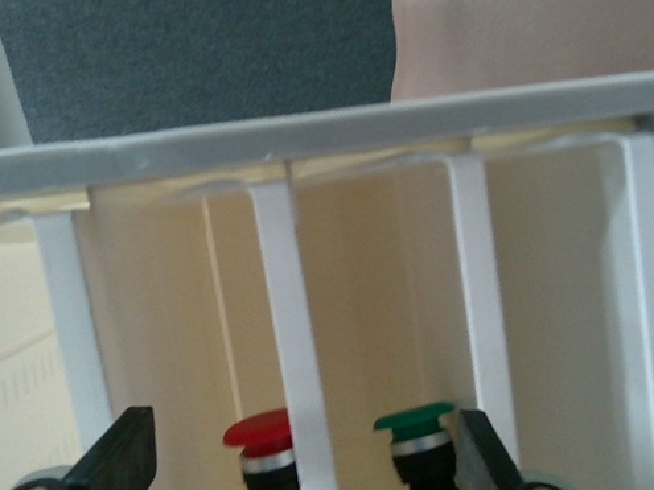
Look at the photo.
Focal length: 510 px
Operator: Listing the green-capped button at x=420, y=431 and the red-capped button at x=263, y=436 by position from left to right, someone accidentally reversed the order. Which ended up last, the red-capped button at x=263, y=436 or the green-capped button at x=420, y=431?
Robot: The red-capped button
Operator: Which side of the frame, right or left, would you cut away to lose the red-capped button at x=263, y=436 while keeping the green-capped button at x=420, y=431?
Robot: Left
